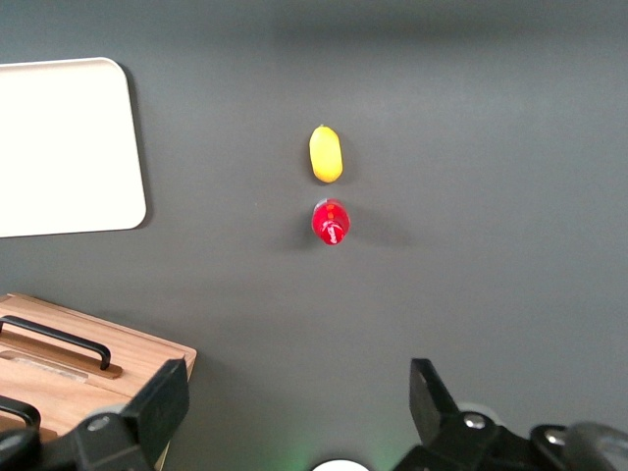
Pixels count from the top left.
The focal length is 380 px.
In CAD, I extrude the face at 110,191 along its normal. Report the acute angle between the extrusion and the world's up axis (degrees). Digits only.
1
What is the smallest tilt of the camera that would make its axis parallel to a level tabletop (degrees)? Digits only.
80
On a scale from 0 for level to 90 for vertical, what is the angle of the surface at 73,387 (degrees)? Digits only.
85
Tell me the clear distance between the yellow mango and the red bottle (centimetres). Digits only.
2.9
